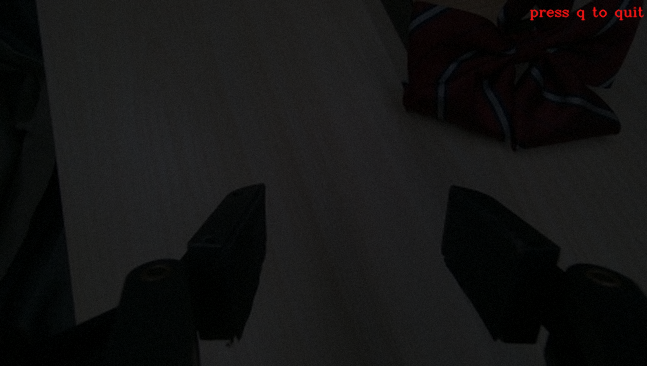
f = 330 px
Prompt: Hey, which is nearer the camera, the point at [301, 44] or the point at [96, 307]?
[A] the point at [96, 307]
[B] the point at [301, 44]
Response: A

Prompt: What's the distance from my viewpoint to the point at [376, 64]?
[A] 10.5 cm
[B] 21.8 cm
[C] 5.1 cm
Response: B

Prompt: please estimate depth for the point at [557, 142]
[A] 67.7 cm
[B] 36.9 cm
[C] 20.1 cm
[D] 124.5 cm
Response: C

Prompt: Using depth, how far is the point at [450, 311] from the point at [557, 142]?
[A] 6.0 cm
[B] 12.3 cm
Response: B

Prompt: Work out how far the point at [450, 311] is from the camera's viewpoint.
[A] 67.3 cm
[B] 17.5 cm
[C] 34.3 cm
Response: B

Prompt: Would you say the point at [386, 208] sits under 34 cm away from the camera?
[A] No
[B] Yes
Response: B

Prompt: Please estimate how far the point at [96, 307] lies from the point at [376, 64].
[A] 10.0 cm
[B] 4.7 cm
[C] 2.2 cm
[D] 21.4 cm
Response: D

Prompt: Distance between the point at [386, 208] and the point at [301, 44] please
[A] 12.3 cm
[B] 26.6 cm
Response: A

